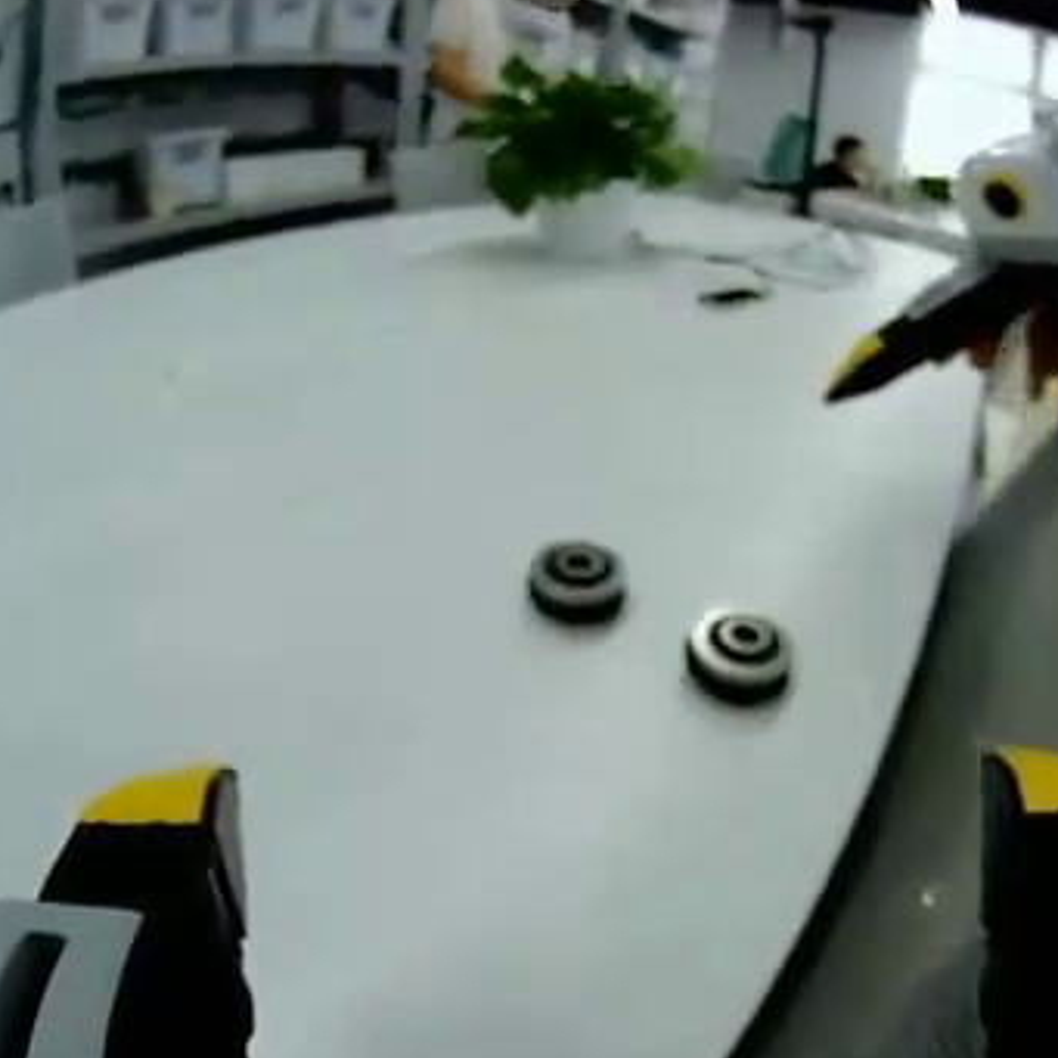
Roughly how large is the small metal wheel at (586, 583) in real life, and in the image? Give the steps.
True size: about 4.1 cm
Edges: (529, 583), (625, 583)
Apparent size = 625 - 529 = 96 px
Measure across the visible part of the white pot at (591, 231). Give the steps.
True size: about 14.1 cm
Edges: (544, 240), (634, 216)
Apparent size = sqrt((634 - 544)^2 + (240 - 216)^2) = 93 px
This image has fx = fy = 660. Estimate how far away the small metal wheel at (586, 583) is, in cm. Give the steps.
Distance = focal length * true size / apparent size = 660 * 4.1 / 96 = 28.2 cm
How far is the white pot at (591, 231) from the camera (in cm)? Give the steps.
Distance = focal length * true size / apparent size = 660 * 14.1 / 93 = 100.1 cm
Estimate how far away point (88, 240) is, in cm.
158.5
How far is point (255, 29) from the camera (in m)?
1.64
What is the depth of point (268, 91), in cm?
223.2
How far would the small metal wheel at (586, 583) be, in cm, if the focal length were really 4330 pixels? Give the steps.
Distance = focal length * true size / apparent size = 4330 * 4.1 / 96 = 184.9 cm
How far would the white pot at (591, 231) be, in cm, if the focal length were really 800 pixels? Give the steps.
Distance = focal length * true size / apparent size = 800 * 14.1 / 93 = 121.3 cm
